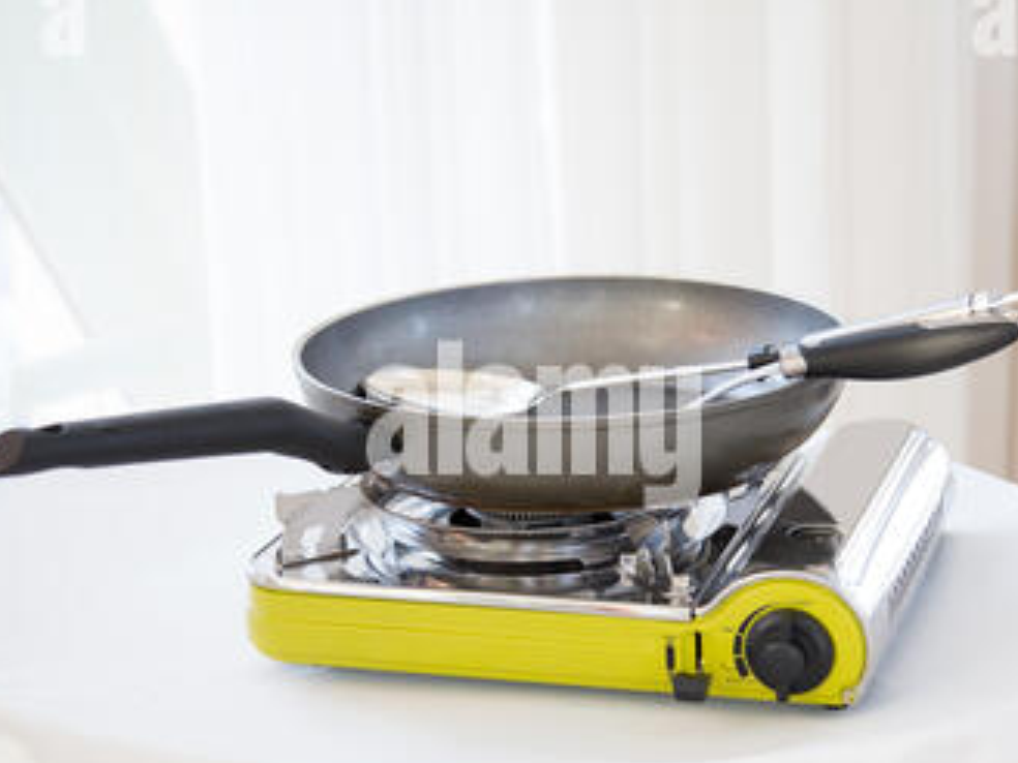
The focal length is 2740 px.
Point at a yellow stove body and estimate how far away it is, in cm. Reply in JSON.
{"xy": [678, 646], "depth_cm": 135.1}
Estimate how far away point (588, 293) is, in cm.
162.1
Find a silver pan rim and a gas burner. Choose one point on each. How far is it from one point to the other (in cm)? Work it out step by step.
Silver pan rim: pixel (535, 423), depth ≈ 132.2 cm
Gas burner: pixel (516, 547), depth ≈ 141.6 cm
Difference in the image plane ≈ 6.4 cm
Depth difference = 141.6 - 132.2 = 9.4 cm
Straight-line distance = √(difference in the image plane² + depth difference²) = √(6.4² + 9.4²) = 11.4 cm
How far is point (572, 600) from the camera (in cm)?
136.1
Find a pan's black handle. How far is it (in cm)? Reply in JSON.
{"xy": [184, 438], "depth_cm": 138.1}
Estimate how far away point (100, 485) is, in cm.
176.3
